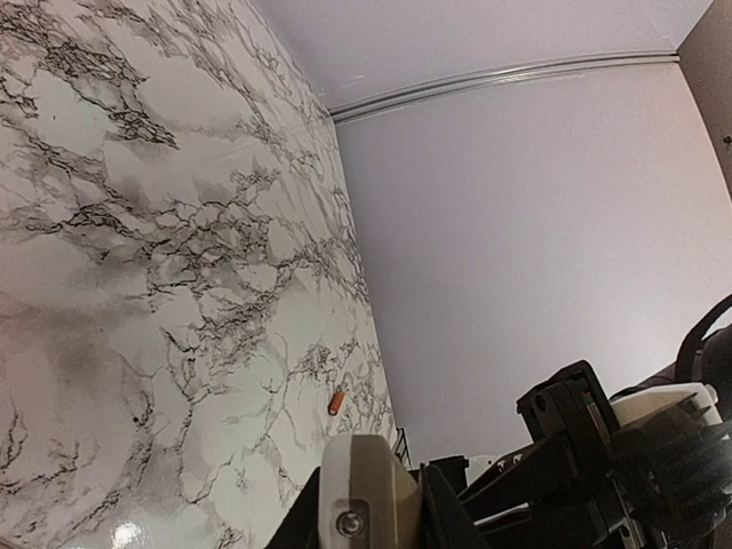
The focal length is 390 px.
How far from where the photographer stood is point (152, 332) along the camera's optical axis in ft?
0.619

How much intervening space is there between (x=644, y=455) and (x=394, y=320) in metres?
0.719

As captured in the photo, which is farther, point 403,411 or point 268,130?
point 403,411

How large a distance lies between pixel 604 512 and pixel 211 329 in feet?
0.808

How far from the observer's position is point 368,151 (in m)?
0.846

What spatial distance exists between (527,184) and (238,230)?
0.661 m

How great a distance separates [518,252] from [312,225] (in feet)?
1.499

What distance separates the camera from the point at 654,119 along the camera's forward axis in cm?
71.3

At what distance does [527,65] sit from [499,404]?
0.771m

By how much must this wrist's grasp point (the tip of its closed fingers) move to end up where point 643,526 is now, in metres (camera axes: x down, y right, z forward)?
(0.049, 0.112, 0.018)

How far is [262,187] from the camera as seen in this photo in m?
0.379

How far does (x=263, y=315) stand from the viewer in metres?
0.325

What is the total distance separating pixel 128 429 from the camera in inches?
6.01

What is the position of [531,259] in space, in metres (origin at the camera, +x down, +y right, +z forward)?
(-0.049, 0.328, 0.757)

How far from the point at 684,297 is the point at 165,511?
961 millimetres

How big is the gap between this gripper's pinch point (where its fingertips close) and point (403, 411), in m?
0.726

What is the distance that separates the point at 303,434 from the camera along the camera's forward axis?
34.0 centimetres

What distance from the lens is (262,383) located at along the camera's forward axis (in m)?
0.295

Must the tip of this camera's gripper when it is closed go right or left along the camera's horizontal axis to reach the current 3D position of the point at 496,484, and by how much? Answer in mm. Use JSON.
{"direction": "right", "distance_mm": 48}

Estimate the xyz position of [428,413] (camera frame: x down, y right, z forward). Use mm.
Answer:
(273, 115, 772)

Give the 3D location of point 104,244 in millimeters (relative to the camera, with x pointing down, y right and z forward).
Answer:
(-20, -137, 164)

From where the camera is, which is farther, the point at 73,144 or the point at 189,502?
the point at 189,502

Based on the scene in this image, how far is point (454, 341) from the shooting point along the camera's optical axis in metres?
0.774

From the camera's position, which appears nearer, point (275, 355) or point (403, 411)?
point (275, 355)

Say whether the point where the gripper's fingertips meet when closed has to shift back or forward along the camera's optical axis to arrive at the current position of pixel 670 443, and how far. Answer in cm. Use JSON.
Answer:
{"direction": "back", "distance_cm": 2.8}

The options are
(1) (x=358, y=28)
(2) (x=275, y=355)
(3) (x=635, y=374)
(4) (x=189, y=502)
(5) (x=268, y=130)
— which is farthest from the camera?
(3) (x=635, y=374)

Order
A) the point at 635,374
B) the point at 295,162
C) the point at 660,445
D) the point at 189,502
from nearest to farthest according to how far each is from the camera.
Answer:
the point at 660,445 < the point at 189,502 < the point at 295,162 < the point at 635,374
